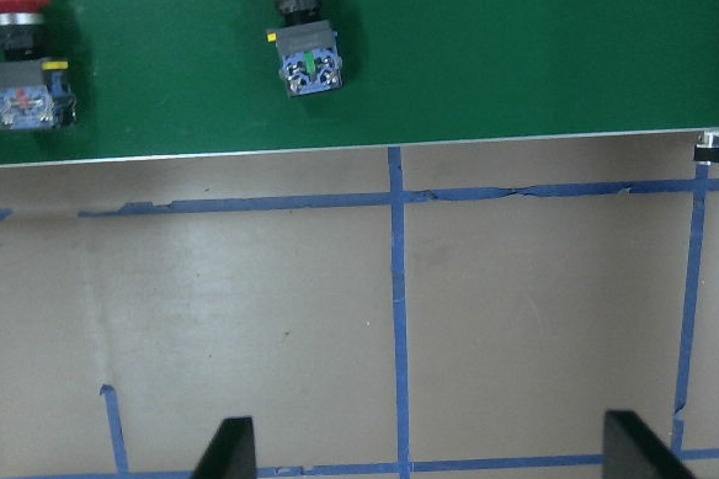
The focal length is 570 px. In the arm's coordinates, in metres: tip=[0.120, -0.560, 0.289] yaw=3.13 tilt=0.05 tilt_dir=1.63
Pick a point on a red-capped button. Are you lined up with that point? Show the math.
Red-capped button: at (4, 3)
Where the gripper would land: (397, 232)
Offset right in the image ≈ -0.230 m
Offset up in the image ≈ 0.159 m
Image right, in the arm's axes = (cos(yaw), sin(yaw)) = (cos(3.13), sin(3.13)) = (-1.000, 0.012)
Image up, in the arm's axes = (-sin(yaw), cos(yaw)) = (-0.012, -1.000)
Move = offset right × image right + offset up × image up = -0.230 × (-1.000, 0.012) + 0.159 × (-0.012, -1.000) = (0.228, -0.162) m
Goal = tip + move = (0.120, -0.560) + (0.228, -0.162) = (0.348, -0.722) m
Distance to move = √(0.228² + (-0.162)²) = 0.280 m
Lined up (within 0.02 m)? 0.280 ≥ 0.02, so no
